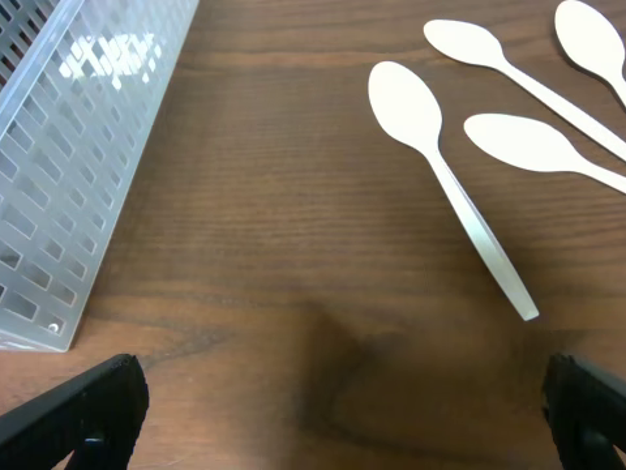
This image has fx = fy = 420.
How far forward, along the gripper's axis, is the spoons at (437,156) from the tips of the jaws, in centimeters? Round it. About 16 cm.
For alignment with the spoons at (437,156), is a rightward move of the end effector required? Yep.
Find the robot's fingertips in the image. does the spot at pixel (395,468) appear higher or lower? Lower.
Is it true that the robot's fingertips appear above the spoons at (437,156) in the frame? Nope.
